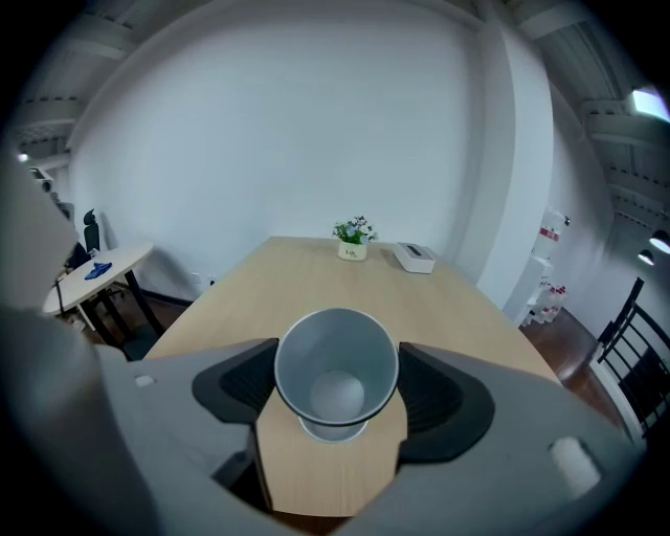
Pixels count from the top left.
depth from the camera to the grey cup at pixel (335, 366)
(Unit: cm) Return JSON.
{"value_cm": 10.7}
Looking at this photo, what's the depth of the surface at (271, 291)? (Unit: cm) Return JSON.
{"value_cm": 45.8}
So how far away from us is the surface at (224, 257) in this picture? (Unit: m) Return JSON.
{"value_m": 1.017}
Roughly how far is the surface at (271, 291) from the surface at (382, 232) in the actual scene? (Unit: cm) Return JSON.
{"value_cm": 69.7}
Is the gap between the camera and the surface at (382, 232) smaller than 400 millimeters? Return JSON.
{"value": false}
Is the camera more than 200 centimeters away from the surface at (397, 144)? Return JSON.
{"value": false}
